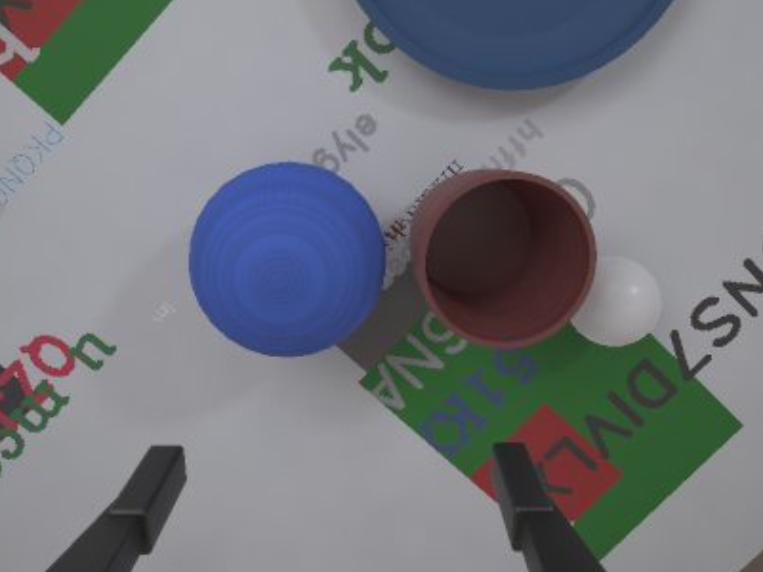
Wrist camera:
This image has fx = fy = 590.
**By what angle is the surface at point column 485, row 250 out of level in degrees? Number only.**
0

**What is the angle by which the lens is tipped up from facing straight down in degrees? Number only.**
15

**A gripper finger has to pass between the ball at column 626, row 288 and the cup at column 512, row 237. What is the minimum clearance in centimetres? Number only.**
1.5

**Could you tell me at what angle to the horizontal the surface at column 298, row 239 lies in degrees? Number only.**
23

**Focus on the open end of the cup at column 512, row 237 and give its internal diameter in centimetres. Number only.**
5.1

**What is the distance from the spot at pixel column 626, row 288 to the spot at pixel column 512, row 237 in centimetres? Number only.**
4.6

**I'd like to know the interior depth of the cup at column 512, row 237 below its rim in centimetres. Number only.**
5.1

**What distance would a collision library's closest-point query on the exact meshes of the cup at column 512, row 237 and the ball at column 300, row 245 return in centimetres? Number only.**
0.9

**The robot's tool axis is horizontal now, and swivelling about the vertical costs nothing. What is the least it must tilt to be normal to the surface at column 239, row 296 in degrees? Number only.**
67

